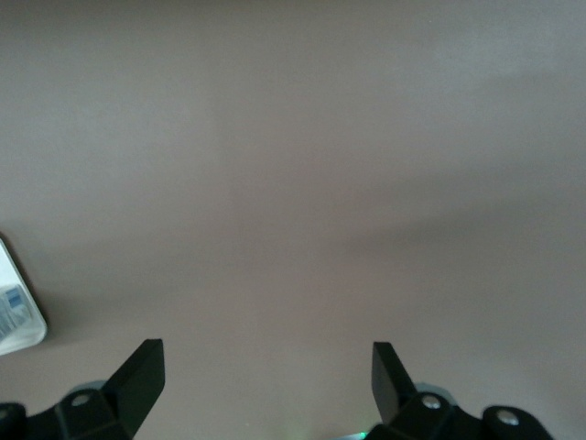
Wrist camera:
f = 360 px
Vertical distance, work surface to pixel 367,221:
0.0 inches.
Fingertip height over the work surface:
17.2 inches.
